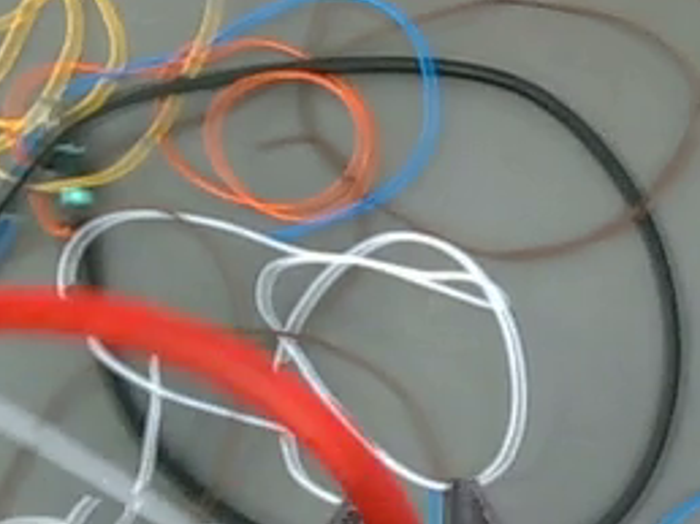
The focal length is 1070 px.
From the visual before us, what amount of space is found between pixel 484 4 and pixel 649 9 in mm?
73

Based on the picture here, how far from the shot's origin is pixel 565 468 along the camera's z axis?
1.317 ft

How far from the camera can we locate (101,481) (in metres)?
0.401

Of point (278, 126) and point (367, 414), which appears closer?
point (367, 414)

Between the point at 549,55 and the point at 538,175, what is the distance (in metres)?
0.055

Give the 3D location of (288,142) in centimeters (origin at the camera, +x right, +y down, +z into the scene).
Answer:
(-2.4, -4.8, 44.5)

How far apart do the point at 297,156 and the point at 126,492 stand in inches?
5.88

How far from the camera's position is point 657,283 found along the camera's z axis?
16.72 inches

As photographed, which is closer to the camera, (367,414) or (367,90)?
(367,414)

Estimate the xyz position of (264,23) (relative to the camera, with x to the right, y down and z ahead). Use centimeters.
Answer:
(-3.5, -9.9, 46.2)

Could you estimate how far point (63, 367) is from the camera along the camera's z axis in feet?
1.361

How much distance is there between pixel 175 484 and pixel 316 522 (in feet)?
0.179

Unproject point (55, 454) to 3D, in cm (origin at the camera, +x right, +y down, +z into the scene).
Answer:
(-11.0, 7.3, 40.4)

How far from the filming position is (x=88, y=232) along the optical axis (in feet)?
1.416

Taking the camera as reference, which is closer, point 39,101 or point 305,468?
point 305,468

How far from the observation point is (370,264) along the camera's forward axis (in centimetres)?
42.6

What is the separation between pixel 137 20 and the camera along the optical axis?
0.462 meters

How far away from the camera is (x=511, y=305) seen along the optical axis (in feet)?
1.387

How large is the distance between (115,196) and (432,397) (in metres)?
0.149

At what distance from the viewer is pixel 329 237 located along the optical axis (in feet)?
1.415

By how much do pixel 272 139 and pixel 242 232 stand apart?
0.041 meters
